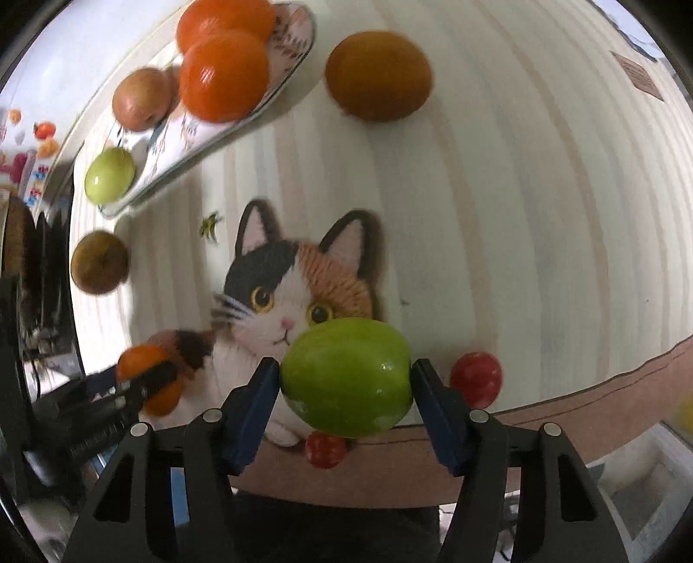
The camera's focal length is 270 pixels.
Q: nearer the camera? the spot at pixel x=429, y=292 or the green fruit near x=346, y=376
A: The green fruit near x=346, y=376.
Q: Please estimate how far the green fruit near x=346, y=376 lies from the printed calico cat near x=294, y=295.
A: About 7.5 cm.
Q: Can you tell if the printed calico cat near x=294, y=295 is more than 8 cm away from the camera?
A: yes
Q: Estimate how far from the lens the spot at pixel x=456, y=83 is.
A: Around 11.7 cm.
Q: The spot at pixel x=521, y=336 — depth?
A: That's 12.2 cm.
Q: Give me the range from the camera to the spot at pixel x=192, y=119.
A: Roughly 16.0 cm.
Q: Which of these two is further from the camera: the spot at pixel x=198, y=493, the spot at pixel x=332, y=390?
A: My answer is the spot at pixel x=332, y=390.
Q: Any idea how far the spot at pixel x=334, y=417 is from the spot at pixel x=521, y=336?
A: Just about 10.7 cm.
